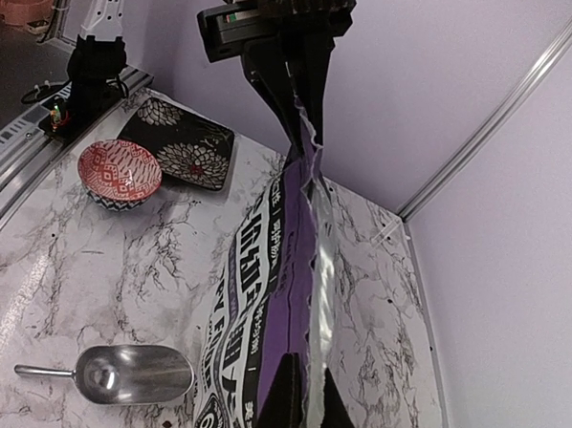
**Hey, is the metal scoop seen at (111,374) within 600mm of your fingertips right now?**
Yes

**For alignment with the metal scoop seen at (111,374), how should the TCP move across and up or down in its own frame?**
Left by 183mm, then down by 178mm

